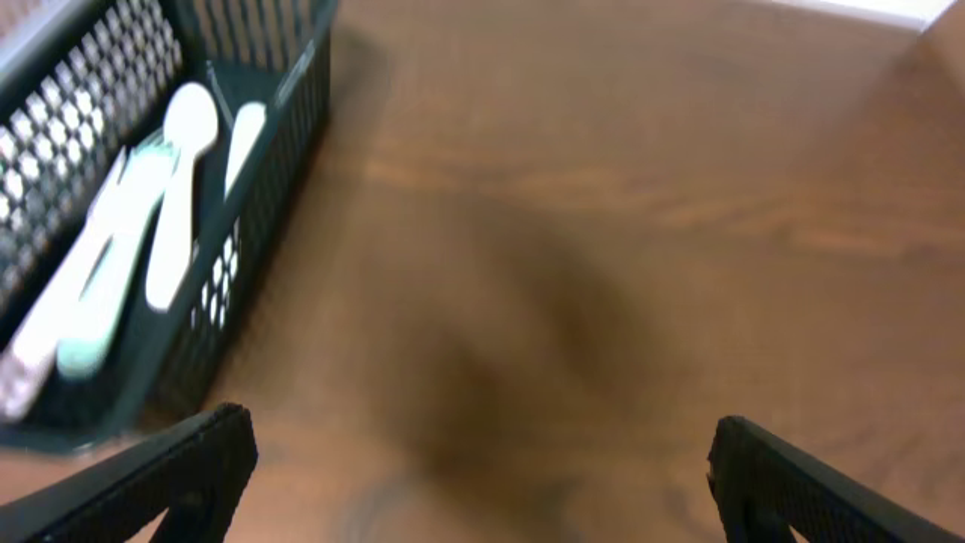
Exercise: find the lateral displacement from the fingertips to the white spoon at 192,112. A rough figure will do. Left: 20 centimetres.
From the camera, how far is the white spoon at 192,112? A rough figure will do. Approx. 33 centimetres.
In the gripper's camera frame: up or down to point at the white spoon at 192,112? Up.
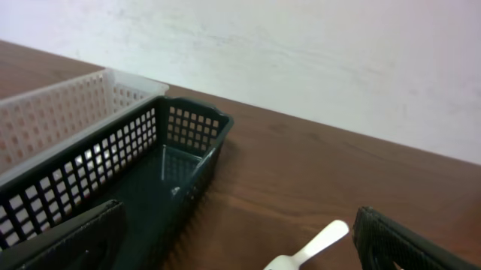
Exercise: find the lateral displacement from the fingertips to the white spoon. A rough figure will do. Right: 13 centimetres.
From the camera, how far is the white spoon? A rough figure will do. Approx. 33 centimetres.
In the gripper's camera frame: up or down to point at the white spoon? Down.
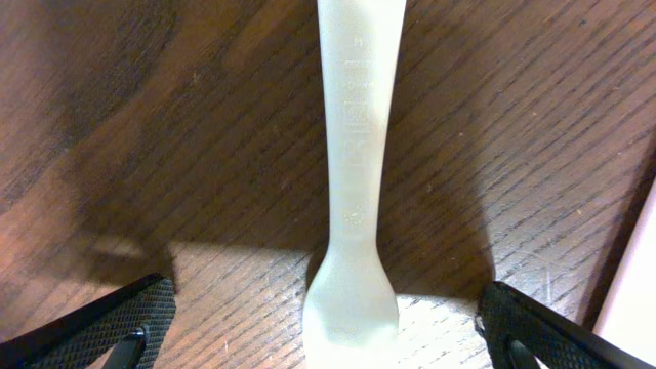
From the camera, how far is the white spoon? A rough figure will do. Approx. 9 centimetres.
